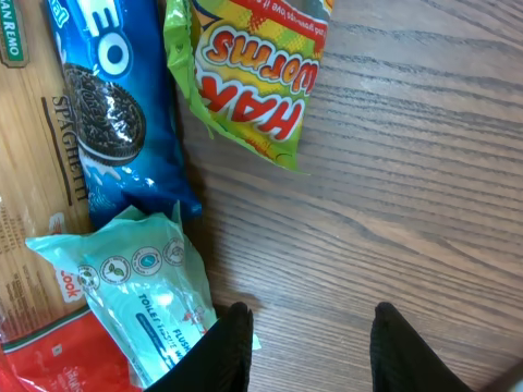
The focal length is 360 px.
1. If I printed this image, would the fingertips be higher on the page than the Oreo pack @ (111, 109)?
Nope.
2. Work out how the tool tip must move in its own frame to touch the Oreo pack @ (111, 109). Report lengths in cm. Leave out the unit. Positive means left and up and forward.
(8.8, 3.8, 9.0)
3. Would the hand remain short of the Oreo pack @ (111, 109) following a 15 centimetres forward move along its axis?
Nope.
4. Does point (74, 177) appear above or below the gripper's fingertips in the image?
Above.
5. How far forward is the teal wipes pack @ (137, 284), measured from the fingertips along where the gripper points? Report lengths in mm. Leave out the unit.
67
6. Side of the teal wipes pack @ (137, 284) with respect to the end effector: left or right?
left
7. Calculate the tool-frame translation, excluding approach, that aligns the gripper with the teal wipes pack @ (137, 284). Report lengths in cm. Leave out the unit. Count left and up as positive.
(8.4, -4.4)
